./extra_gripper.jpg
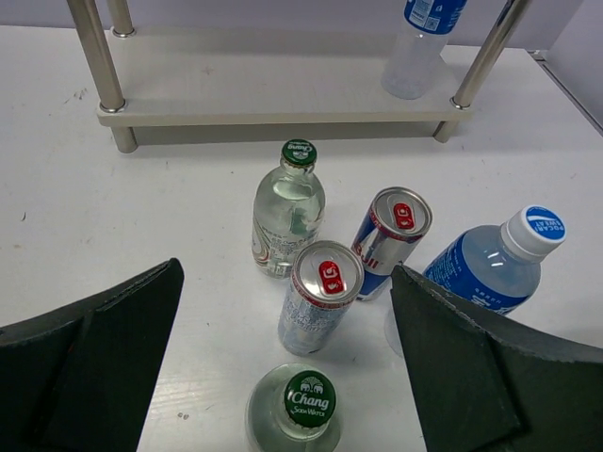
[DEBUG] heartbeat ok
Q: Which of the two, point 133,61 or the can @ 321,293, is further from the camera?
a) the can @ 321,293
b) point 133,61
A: b) point 133,61
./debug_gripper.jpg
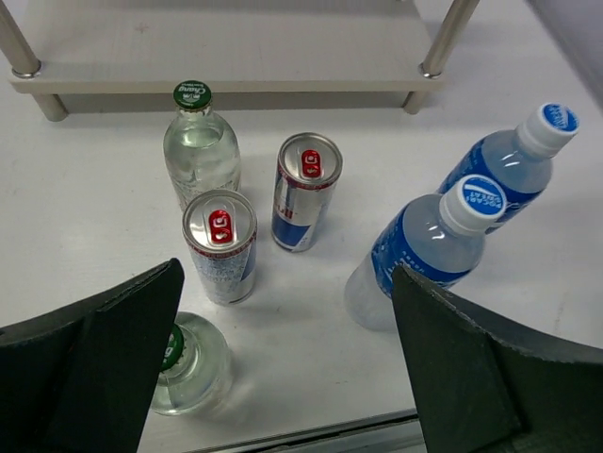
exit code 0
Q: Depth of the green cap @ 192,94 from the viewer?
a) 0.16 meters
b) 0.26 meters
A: b) 0.26 meters
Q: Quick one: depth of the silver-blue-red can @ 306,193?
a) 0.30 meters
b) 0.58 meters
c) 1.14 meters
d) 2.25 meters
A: a) 0.30 meters
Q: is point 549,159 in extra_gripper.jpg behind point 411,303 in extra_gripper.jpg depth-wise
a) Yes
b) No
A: a) Yes
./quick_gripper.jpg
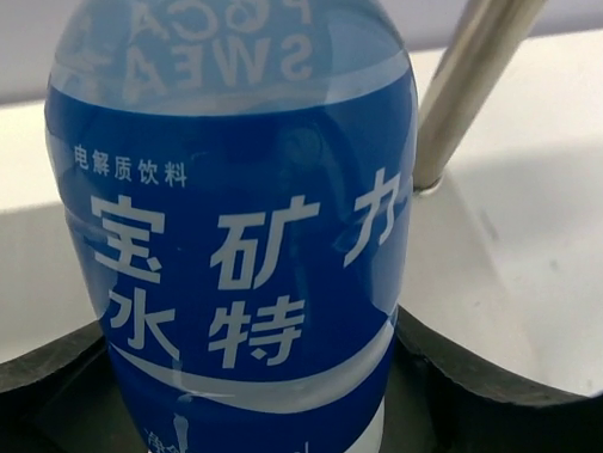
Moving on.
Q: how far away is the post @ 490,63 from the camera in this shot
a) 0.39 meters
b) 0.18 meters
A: b) 0.18 meters
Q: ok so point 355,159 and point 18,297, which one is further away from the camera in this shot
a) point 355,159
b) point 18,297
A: b) point 18,297
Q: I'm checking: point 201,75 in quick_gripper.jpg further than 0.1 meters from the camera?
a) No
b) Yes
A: a) No
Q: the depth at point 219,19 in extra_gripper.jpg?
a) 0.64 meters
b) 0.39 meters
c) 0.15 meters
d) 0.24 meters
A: a) 0.64 meters
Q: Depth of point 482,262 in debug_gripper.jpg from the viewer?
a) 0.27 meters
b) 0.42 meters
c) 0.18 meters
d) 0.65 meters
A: b) 0.42 meters
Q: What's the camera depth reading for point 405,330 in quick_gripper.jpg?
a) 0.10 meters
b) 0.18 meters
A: a) 0.10 meters
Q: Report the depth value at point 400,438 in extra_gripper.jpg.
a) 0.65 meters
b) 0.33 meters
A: b) 0.33 meters
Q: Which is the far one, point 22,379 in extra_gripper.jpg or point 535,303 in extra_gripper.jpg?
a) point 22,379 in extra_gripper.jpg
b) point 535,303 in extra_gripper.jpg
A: b) point 535,303 in extra_gripper.jpg
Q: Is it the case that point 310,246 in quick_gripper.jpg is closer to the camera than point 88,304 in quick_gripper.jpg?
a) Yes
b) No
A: a) Yes
